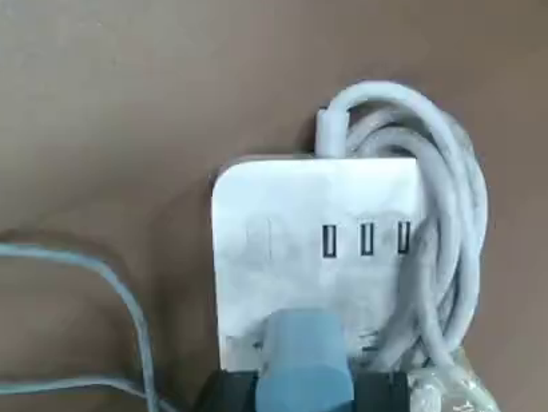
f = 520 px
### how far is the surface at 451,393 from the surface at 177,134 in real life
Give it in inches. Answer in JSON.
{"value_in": 5}

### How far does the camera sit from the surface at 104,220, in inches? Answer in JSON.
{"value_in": 8}

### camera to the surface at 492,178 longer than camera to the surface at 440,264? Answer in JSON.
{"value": true}

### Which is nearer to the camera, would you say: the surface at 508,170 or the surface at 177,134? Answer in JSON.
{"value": "surface at 177,134"}

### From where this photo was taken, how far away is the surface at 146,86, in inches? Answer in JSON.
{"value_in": 8}

